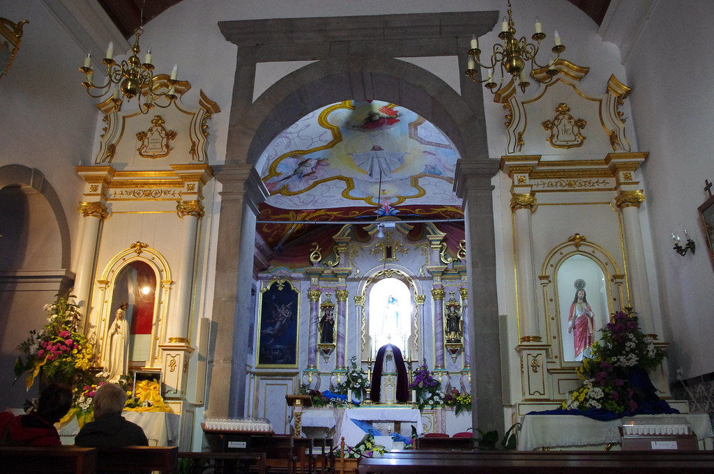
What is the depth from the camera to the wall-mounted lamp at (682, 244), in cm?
642.6
